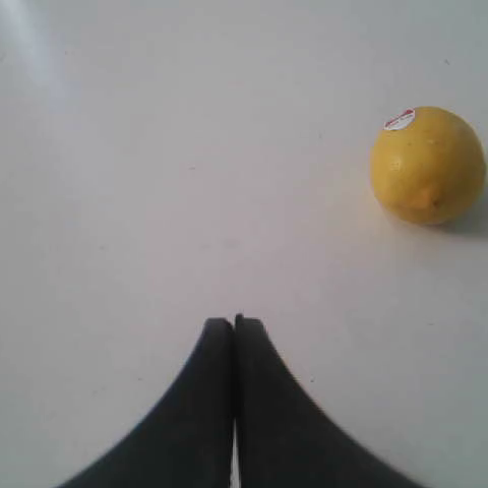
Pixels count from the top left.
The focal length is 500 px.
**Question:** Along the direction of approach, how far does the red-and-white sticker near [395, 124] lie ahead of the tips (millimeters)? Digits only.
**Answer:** 155

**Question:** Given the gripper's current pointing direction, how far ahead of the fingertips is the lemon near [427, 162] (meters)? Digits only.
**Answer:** 0.13

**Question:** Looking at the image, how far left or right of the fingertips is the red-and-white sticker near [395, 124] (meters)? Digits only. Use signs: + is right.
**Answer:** +0.08

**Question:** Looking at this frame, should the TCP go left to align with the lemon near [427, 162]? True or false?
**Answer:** false

